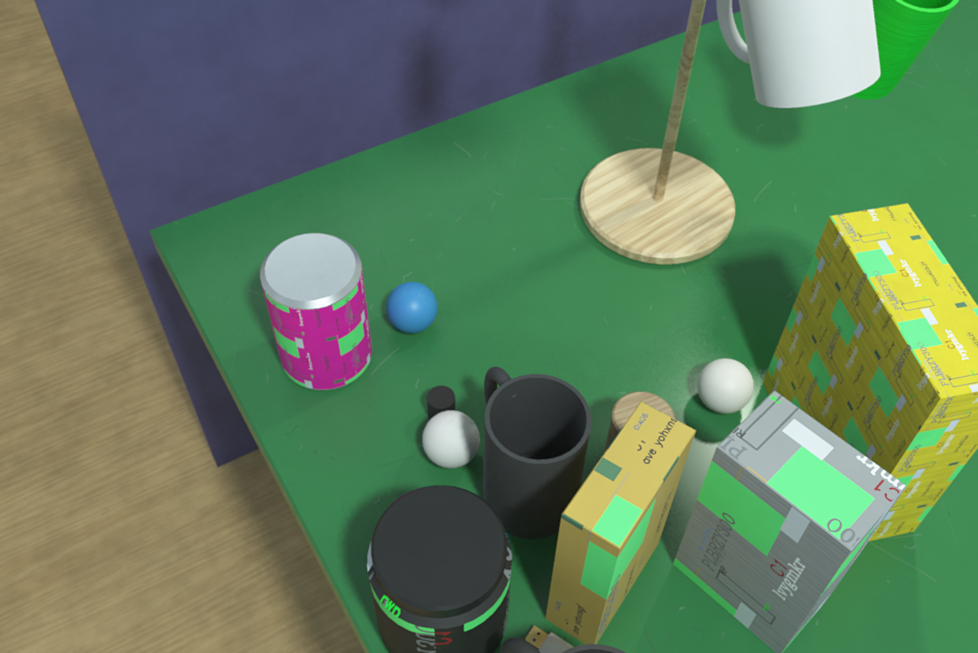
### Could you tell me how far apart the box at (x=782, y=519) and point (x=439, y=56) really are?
Approximately 73.7 centimetres.

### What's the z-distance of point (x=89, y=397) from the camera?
About 155.0 centimetres.

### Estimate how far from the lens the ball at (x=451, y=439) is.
Roughly 72.5 centimetres from the viewpoint.

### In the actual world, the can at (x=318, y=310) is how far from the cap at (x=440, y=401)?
Around 12.0 centimetres.

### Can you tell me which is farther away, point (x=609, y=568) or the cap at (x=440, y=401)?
the cap at (x=440, y=401)

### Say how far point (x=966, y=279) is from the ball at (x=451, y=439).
It's about 49.0 centimetres.

